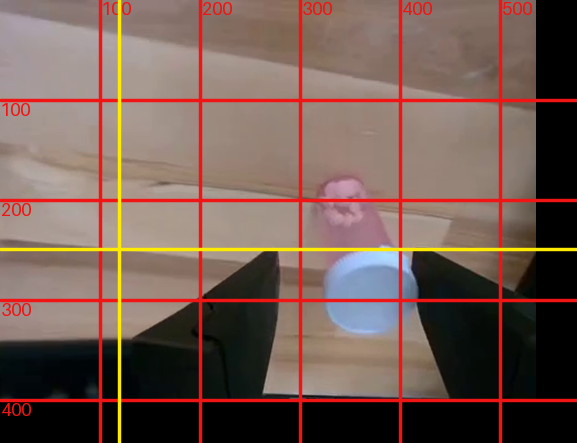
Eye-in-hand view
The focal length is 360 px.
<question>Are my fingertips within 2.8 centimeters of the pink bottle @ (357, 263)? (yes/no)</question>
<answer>Yes</answer>
